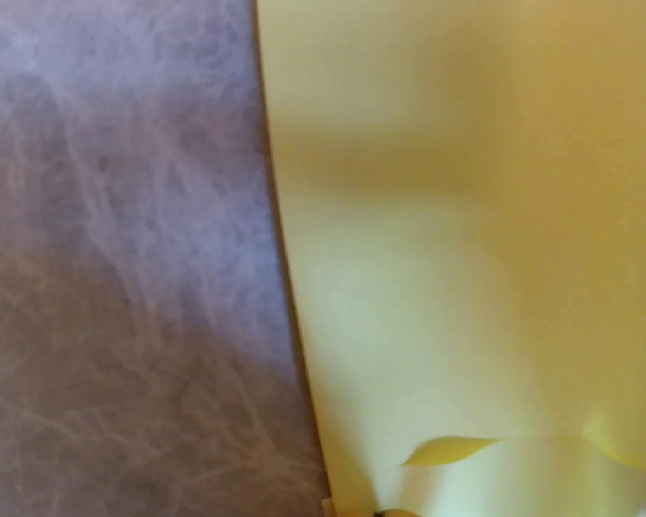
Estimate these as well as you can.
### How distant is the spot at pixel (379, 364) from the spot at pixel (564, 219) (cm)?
6.0

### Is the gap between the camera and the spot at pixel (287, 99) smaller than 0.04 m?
nope

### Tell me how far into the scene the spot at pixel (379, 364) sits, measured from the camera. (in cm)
8.5

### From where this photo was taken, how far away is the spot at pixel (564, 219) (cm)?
10.4

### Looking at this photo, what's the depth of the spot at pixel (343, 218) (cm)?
7.9

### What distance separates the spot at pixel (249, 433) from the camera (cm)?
7.4

